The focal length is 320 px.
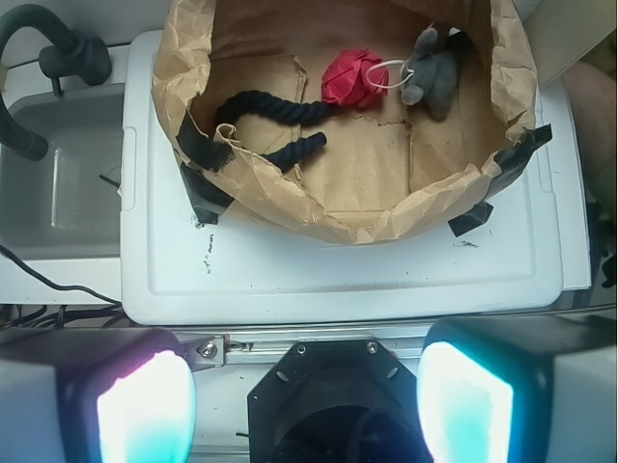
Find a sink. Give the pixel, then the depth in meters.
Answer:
(58, 173), 0.380 meters

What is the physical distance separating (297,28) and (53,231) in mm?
364

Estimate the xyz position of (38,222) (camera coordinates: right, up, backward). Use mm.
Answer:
(-313, 17, -369)

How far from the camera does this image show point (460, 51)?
27.6 cm

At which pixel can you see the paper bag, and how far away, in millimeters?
(319, 207), 169 millimeters

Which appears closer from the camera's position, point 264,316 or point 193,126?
point 193,126

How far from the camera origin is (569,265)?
28.4 centimetres

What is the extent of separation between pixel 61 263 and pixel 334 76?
1.037ft

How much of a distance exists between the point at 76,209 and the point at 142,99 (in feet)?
0.559

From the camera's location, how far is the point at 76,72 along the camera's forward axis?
0.998ft

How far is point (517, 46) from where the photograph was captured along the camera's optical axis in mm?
191

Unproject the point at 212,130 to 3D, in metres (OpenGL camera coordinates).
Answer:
(-0.076, 0.099, -0.296)

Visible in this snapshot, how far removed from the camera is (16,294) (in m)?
0.305

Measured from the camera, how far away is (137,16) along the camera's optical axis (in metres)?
0.297

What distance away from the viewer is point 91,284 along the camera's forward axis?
11.91 inches

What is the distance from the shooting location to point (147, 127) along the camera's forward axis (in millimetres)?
302

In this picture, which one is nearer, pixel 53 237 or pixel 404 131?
pixel 404 131

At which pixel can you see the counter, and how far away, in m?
[339, 270], 0.285 m

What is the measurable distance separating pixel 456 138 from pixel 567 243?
148mm

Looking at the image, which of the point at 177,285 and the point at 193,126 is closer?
the point at 193,126
